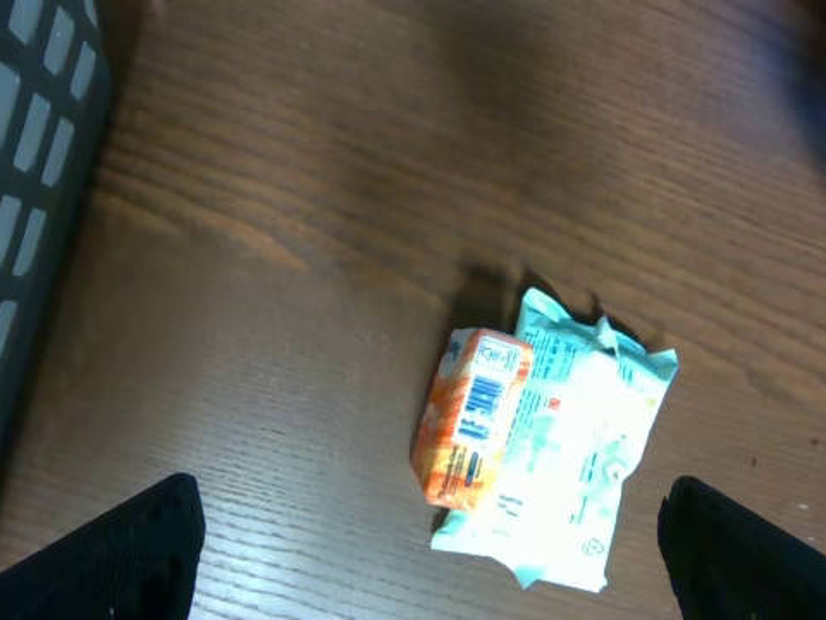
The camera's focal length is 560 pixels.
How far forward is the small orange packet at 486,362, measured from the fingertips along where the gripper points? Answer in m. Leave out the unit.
0.128
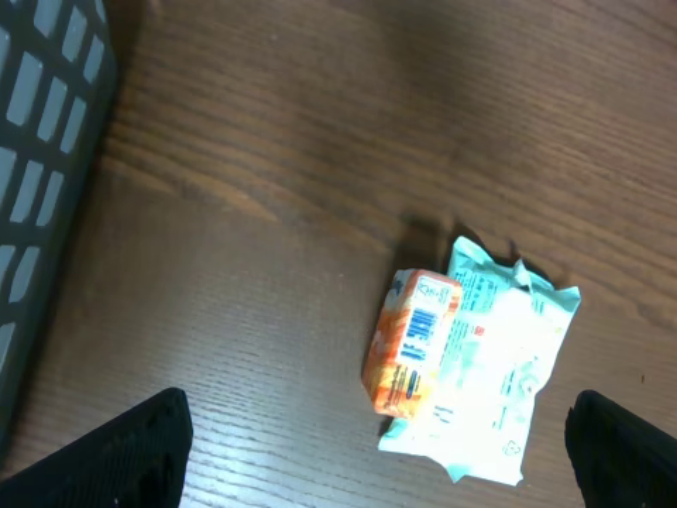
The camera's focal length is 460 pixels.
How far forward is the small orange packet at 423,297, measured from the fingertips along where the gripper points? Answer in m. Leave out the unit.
0.128
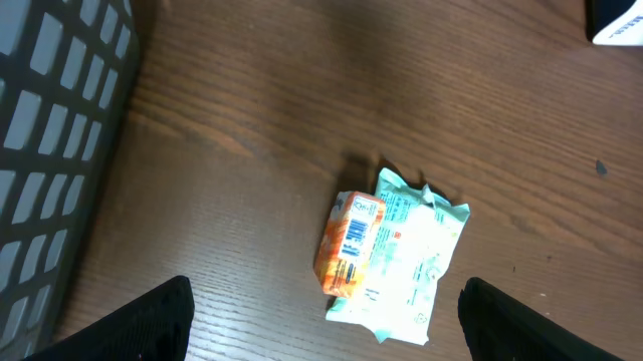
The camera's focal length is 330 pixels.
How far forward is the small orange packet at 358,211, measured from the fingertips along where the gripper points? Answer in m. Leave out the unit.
0.128
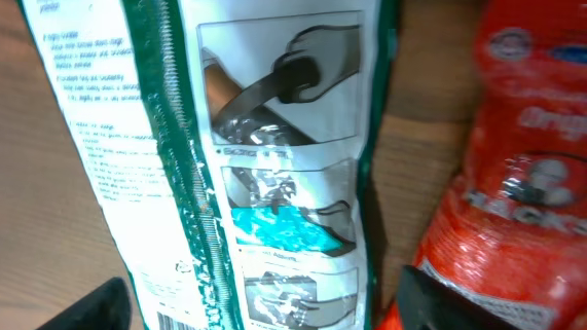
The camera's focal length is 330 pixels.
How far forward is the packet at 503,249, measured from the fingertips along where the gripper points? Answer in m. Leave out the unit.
0.013
